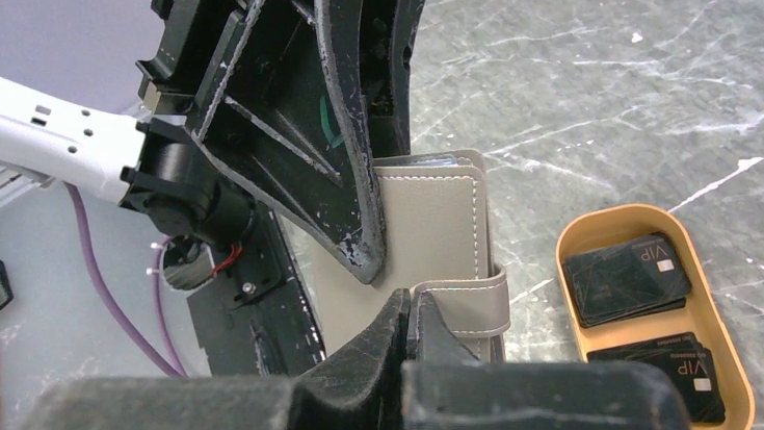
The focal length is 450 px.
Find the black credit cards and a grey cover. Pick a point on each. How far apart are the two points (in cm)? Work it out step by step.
Black credit cards: pixel (628, 279), depth ≈ 36.8 cm
Grey cover: pixel (430, 222), depth ≈ 15.4 cm
Difference in the image plane ≈ 16.5 cm
Depth difference = 36.8 - 15.4 = 21.4 cm
Total distance = √(difference in the image plane² + depth difference²) = √(16.5² + 21.4²) = 27.0 cm
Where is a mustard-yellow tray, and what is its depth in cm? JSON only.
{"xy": [742, 399], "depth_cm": 31.2}
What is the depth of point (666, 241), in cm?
37.1
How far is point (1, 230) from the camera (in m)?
0.628
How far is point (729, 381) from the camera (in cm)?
32.7
